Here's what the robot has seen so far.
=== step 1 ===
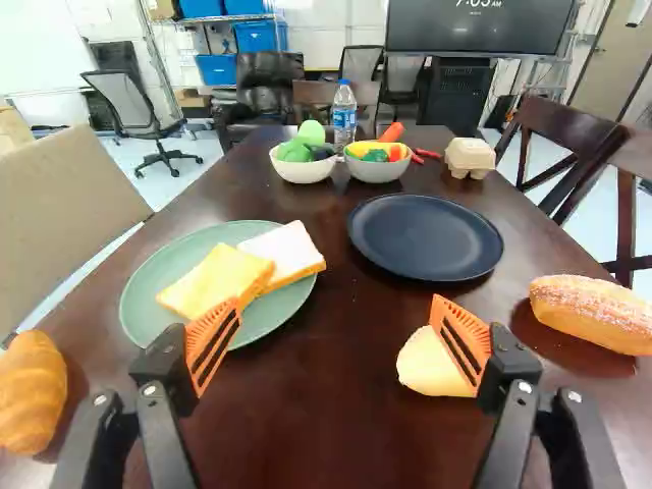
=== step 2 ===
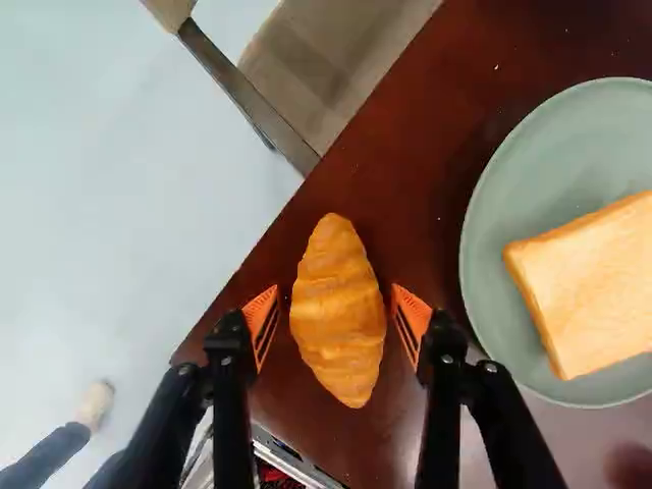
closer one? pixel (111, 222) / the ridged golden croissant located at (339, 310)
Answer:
the ridged golden croissant located at (339, 310)
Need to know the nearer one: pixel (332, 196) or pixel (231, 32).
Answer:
pixel (332, 196)
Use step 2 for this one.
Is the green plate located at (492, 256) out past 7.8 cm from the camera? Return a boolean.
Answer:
true
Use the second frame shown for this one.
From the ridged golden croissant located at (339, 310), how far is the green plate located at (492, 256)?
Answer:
roughly 13.0 cm
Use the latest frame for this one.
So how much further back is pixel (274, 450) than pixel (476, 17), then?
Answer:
roughly 25.8 cm
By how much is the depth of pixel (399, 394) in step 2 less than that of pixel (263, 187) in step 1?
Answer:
38.1 cm
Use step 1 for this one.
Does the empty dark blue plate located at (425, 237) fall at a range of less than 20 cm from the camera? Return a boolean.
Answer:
false
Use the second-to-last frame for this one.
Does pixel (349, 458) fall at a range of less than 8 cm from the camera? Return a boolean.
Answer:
false
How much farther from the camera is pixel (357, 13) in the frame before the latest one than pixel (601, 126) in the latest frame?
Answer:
277.6 cm
